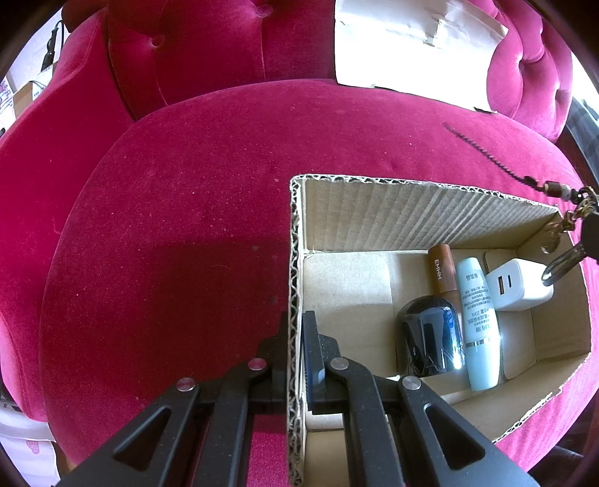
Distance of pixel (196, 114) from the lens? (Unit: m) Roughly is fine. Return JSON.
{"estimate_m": 0.24}

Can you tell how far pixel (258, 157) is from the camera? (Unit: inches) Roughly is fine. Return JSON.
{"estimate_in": 7}

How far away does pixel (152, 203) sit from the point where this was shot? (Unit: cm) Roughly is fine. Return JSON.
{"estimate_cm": 18}

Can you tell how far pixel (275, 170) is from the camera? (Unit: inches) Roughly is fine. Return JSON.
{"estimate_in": 7}

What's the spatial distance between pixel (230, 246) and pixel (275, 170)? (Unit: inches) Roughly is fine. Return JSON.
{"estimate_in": 3}

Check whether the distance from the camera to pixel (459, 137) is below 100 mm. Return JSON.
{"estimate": false}

